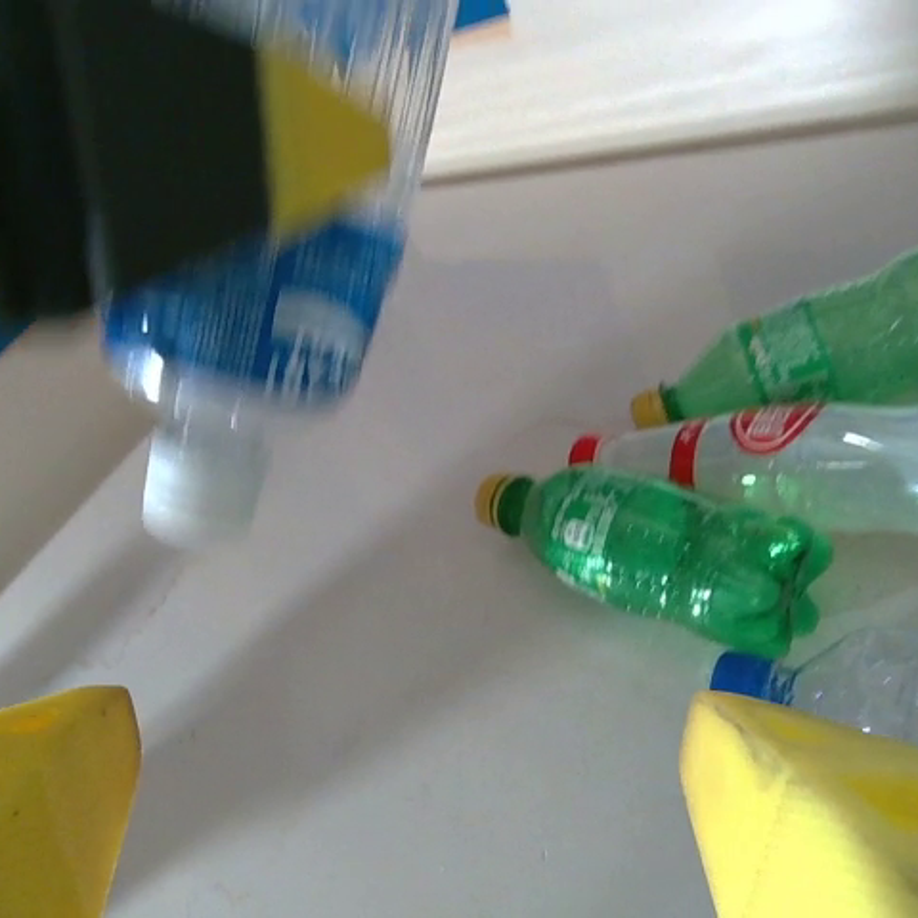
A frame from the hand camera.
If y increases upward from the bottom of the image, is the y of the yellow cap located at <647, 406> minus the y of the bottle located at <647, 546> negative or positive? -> Positive
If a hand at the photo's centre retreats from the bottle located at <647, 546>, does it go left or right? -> Left
